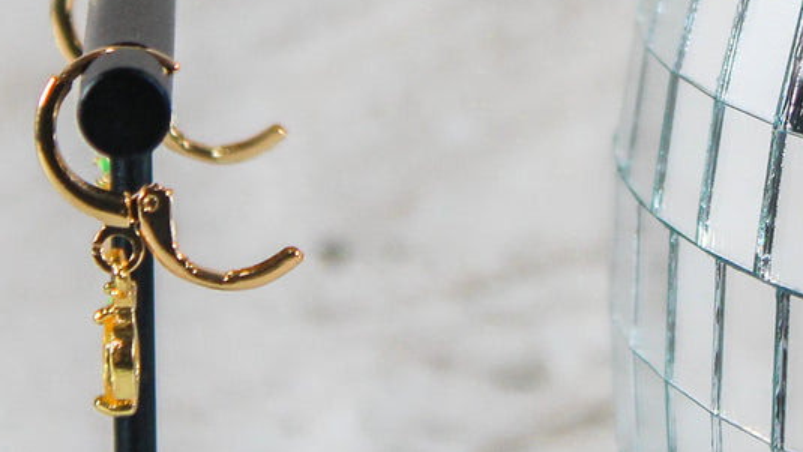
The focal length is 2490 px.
- the gold huggie hoop @ (140, 203) max extent: 2 centimeters
- depth at the gold huggie hoop @ (140, 203): 16 centimeters
- width of the gold huggie hoop @ (140, 203): 1 centimeter
